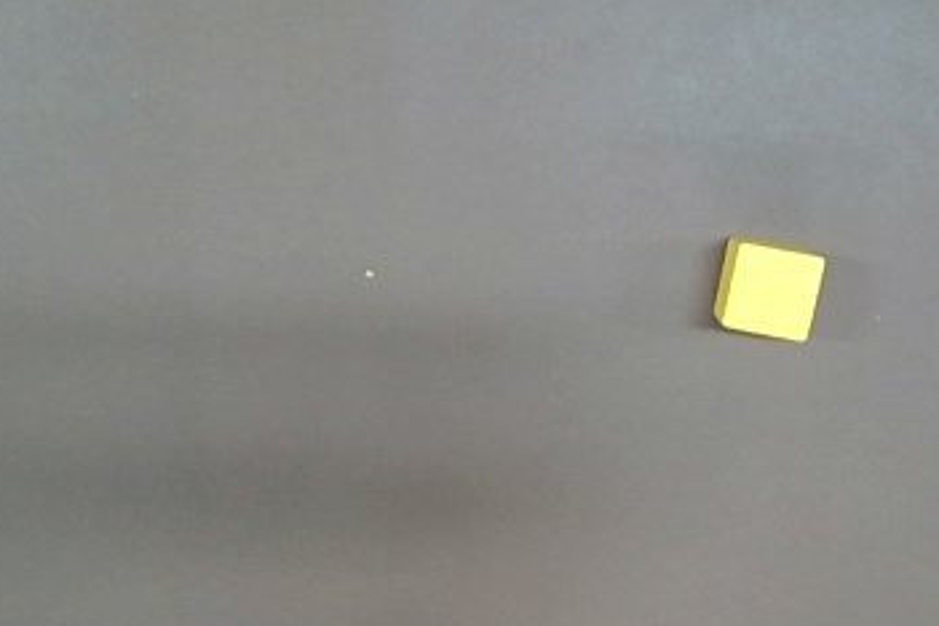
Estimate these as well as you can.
the yellow cube @ <769, 292> span across: 6 cm
